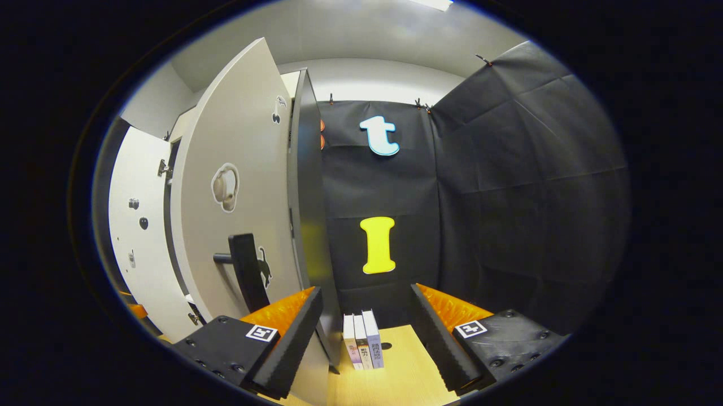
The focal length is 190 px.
sensor-to-point at <447, 265> distance (centimetres):
83.4
direct distance the point at <326, 97>–the point at <447, 265> (centimetres):
131.4
more remote of the point at <390, 273> and the point at <375, 89>:
point at <375, 89>
